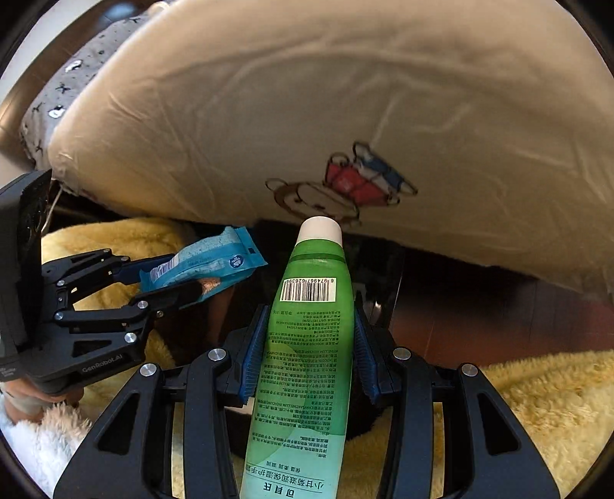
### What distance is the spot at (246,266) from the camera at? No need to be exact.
17 cm

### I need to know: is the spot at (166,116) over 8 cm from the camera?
yep

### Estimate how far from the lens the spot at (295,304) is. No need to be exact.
10 cm

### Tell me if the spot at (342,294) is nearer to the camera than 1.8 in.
nope

